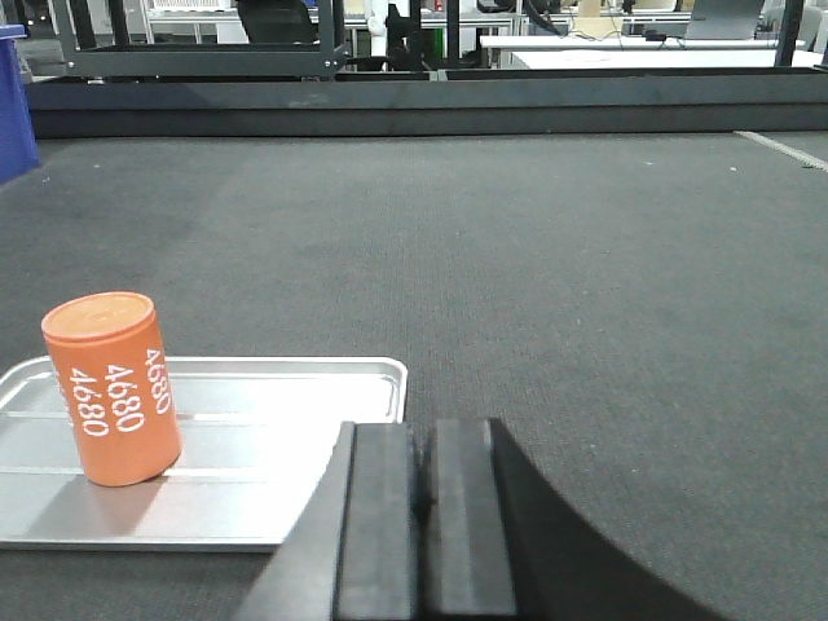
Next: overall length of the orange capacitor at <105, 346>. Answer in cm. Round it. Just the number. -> 9
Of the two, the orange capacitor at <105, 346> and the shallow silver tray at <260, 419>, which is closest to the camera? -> orange capacitor
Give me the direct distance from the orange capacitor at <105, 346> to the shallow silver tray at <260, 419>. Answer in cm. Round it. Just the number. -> 10
